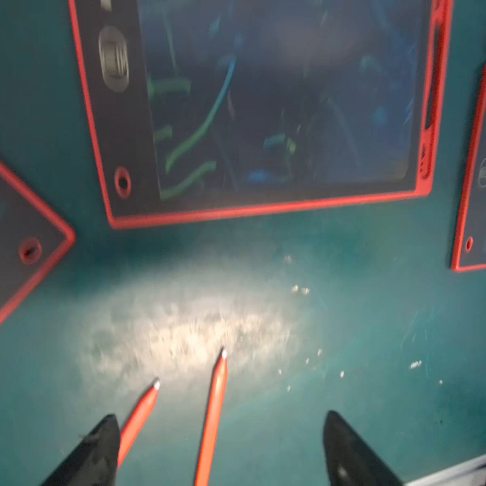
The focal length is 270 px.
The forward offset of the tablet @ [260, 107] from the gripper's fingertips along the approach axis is 0.113 m.
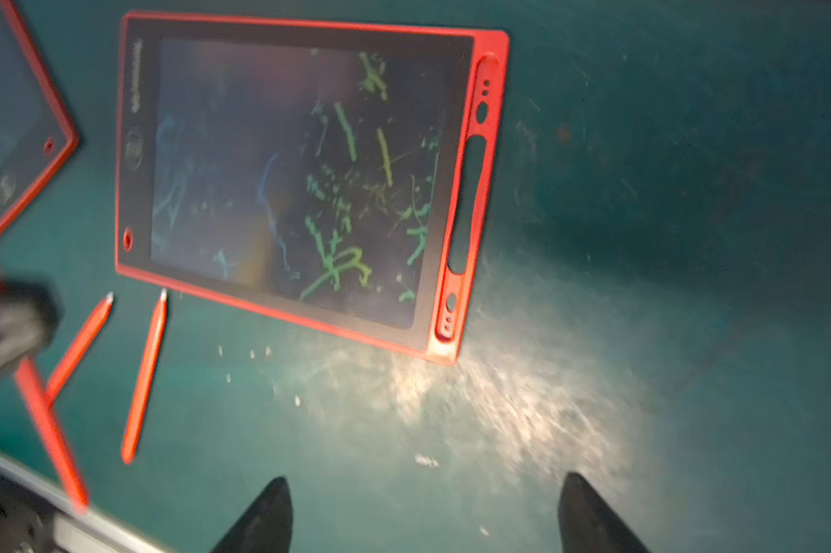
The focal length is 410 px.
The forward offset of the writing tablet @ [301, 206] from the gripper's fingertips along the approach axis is 0.149 m.
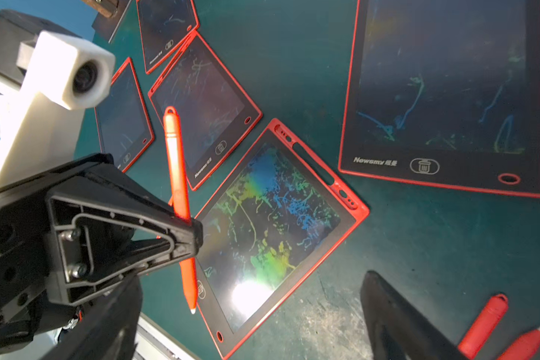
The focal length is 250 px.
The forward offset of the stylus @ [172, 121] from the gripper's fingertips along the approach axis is 0.072 m.
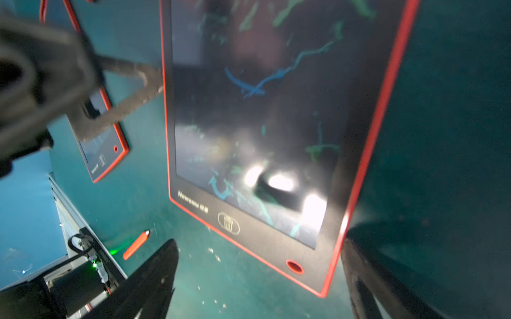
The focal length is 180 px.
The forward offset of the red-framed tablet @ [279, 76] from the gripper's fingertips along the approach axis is 0.036 m.
